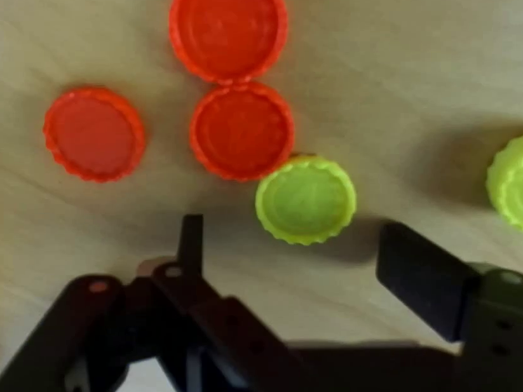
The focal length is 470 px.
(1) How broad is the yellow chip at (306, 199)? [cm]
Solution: 3.2 cm
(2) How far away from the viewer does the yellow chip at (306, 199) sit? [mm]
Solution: 151 mm
